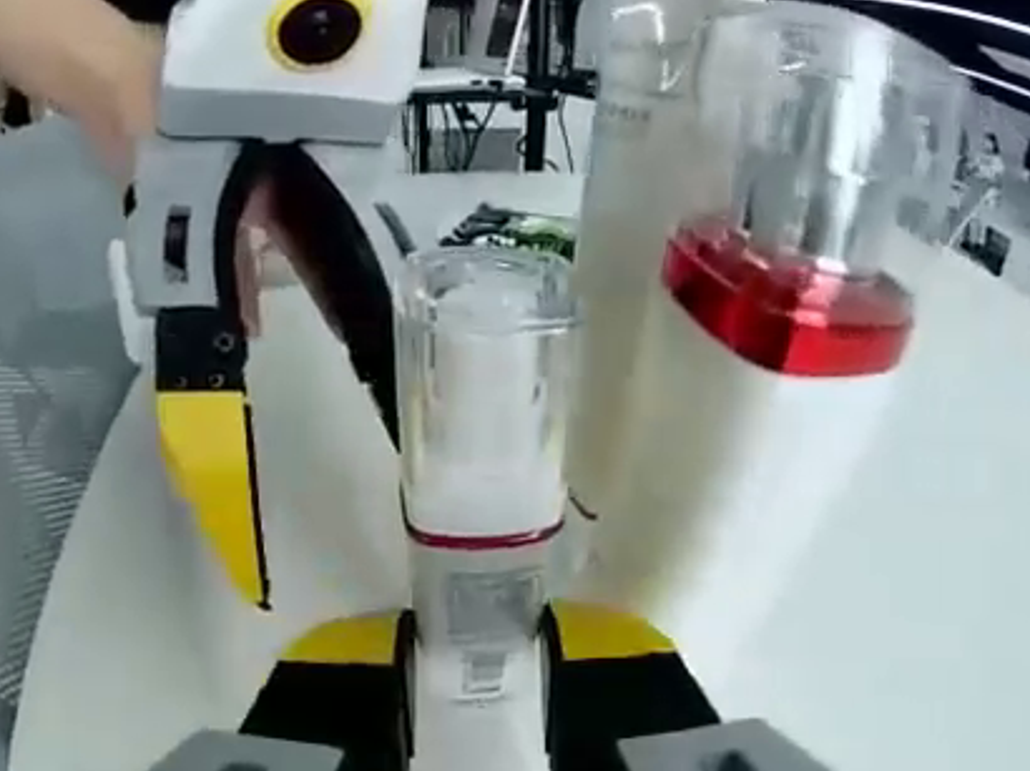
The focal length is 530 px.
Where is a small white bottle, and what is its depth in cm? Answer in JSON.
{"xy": [483, 312], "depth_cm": 7.2}
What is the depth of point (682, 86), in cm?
9.0
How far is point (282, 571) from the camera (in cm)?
16.7
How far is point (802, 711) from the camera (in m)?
0.120
